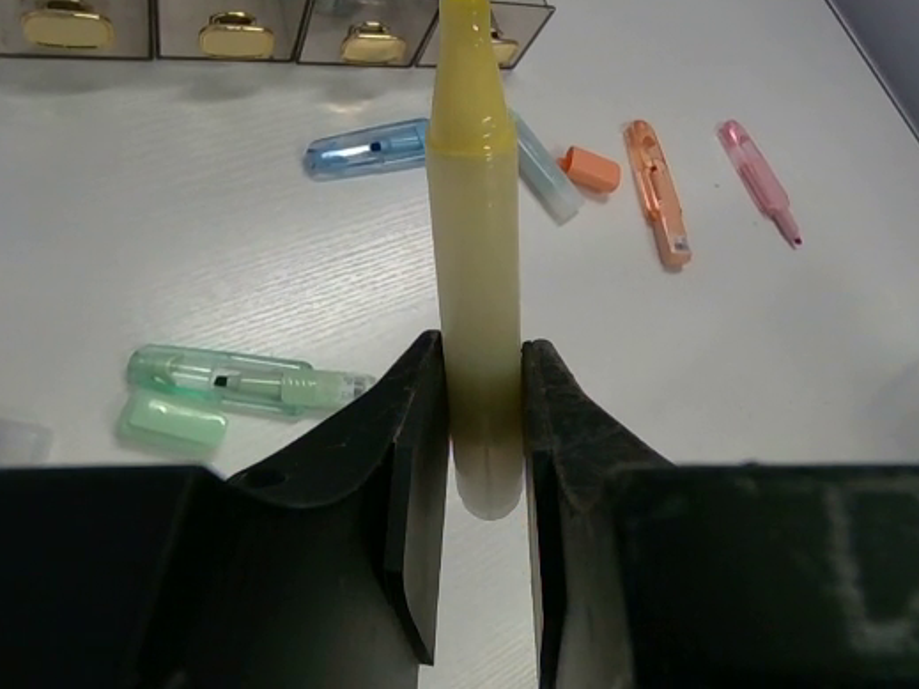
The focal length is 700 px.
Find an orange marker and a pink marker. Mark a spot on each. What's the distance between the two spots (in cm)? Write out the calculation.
Orange marker: pixel (657, 190), depth ~ 50.5 cm
Pink marker: pixel (758, 179), depth ~ 56.0 cm
Offset in the image plane ~ 9.5 cm
Depth offset = 56.0 - 50.5 = 5.5 cm
Distance = sqrt(offset in the image plane**2 + depth offset**2) = sqrt(9.5**2 + 5.5**2) = 11.0 cm
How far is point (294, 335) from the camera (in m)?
0.367
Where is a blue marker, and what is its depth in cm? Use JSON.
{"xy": [365, 153], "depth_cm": 41.7}
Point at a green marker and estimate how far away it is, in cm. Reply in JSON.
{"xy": [227, 376], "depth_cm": 34.0}
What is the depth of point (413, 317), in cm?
39.9
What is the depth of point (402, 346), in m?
0.390
